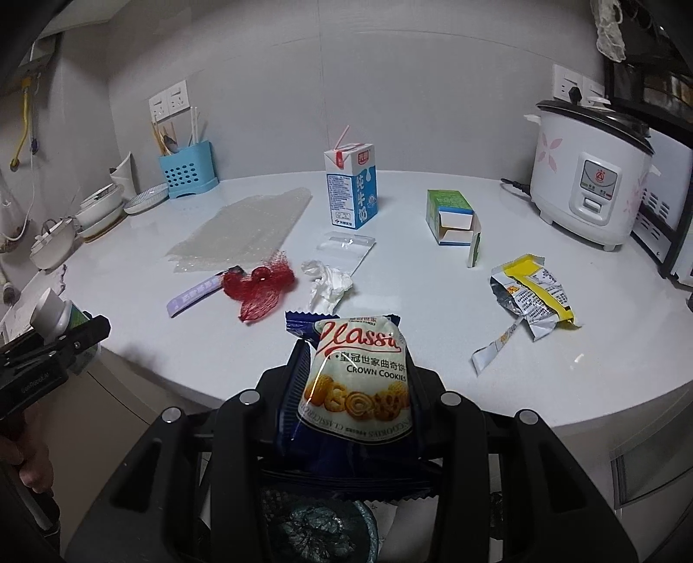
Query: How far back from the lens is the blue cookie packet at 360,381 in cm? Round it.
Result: approximately 8 centimeters
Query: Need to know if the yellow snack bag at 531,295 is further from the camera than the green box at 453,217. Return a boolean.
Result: false
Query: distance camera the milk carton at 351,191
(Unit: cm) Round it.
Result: approximately 33 centimeters
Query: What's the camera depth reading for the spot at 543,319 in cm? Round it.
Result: approximately 19 centimeters
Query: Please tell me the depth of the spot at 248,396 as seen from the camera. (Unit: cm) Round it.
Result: approximately 7 centimeters
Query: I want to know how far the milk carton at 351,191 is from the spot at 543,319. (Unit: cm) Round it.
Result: approximately 27 centimeters
